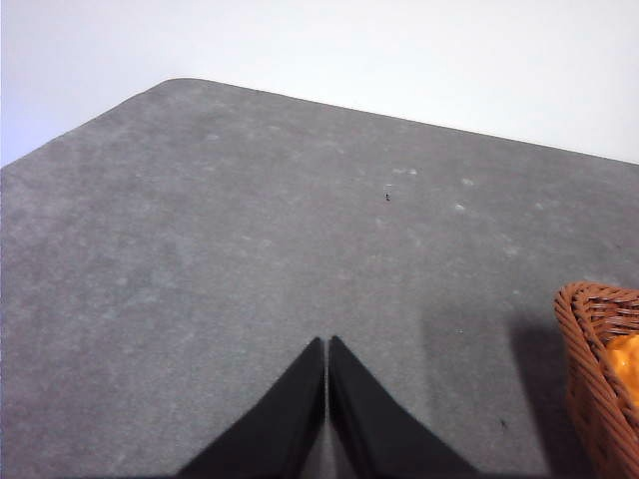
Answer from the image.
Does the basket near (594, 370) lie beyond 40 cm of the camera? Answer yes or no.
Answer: no
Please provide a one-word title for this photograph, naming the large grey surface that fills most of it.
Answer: Tabletop
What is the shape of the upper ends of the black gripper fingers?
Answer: Tapered to narrow tips
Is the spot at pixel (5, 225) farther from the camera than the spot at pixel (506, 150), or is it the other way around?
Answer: the spot at pixel (506, 150)
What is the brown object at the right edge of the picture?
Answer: It is a woven basket.
